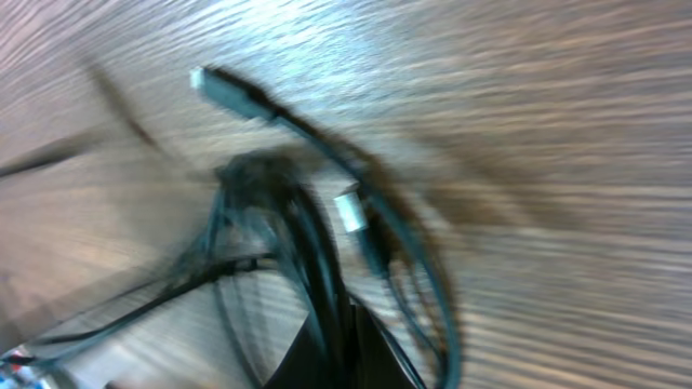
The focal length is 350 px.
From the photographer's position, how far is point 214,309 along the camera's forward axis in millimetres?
207

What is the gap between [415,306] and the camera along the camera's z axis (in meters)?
0.13

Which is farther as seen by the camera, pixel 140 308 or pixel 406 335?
pixel 140 308

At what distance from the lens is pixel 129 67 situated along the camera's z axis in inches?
6.15

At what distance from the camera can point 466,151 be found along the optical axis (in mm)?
95

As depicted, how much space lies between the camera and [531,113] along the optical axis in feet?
0.27

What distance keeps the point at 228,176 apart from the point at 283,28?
0.07 metres

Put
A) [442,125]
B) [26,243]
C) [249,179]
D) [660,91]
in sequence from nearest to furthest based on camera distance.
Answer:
[660,91]
[442,125]
[249,179]
[26,243]

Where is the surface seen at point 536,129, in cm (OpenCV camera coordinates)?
(4.7, -1.6, 8.4)

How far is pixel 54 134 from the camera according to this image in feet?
0.73

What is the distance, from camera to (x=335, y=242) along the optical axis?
0.435 ft

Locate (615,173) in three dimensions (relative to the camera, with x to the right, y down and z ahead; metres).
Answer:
(0.063, -0.005, 0.079)

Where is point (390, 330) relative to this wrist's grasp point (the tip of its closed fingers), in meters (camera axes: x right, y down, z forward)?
(0.019, 0.019, 0.042)

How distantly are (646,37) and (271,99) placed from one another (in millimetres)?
100

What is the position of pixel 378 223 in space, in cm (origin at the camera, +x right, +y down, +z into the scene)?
(1.2, 1.0, 11.9)

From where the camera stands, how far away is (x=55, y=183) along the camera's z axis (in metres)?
0.26

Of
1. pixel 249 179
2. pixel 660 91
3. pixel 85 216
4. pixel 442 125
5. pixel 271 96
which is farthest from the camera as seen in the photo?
pixel 85 216

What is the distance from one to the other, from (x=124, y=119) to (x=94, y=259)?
0.542 feet

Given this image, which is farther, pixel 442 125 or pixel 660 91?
pixel 442 125

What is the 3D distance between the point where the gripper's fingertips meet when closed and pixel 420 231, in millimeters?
38

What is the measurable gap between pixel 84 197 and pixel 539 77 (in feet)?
0.90

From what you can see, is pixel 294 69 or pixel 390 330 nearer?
pixel 294 69

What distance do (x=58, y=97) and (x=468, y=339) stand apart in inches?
9.74

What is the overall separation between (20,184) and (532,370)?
0.39 metres

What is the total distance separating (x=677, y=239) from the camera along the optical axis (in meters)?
0.08

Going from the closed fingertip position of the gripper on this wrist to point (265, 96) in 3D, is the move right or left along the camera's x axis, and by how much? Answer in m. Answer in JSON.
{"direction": "left", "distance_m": 0.027}

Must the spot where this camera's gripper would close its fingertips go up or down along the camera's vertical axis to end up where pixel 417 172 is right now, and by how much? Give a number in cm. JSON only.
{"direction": "up", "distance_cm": 4.1}
